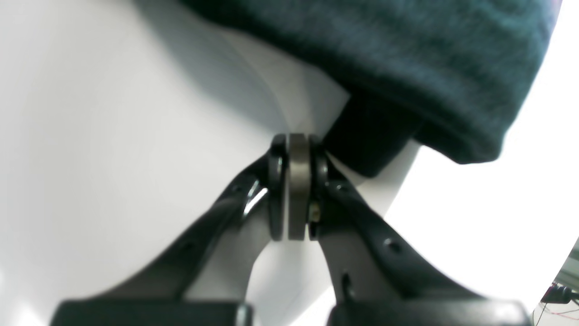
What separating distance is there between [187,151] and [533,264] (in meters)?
0.19

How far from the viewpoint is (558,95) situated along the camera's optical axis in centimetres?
12.4

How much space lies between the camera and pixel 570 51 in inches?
4.78

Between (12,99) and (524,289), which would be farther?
(524,289)

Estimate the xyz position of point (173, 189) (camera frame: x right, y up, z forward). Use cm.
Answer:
(-5.4, -1.1, 10.9)

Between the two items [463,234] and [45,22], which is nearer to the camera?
[45,22]

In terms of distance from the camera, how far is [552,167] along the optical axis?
129 mm

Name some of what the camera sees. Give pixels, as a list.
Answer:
- shirt (407, 58)

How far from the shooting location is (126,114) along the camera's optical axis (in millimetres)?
103

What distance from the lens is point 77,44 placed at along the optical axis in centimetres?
9.8

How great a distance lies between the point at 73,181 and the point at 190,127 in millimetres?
57

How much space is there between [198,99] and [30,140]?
0.07 metres

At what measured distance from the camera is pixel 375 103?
0.11 metres

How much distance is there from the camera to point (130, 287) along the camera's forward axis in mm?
49

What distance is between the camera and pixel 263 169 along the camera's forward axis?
95 mm

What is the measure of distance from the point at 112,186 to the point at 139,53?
0.06 meters

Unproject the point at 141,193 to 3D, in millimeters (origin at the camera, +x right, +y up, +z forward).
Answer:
(-67, -12, 108)
